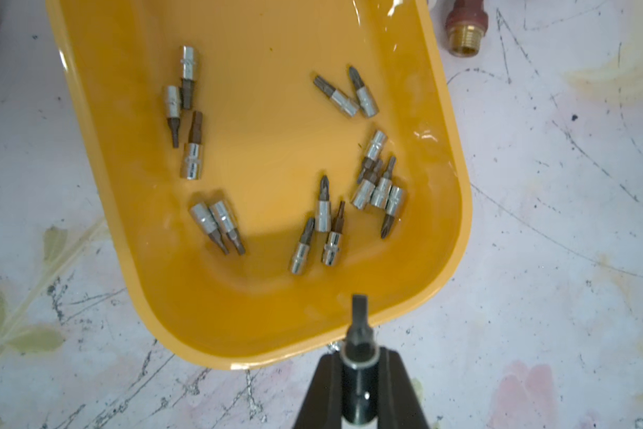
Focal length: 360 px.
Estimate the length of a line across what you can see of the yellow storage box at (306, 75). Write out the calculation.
Real size: about 16.4 cm
Edge pixels: (81, 132), (436, 43)
Apparent size = sqrt((436 - 81)^2 + (132 - 43)^2) = 366 px
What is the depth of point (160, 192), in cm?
19.4
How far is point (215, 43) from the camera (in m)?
0.218
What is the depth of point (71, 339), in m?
0.208
